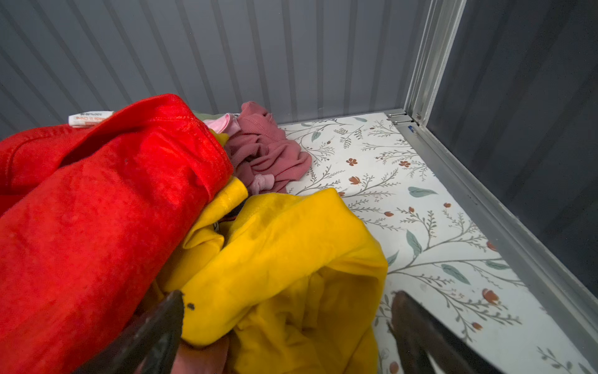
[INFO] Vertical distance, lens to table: 20.7 cm
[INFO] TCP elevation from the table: 10.7 cm
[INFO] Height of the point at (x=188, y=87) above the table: 7.9 cm
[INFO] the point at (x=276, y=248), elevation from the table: 8.5 cm
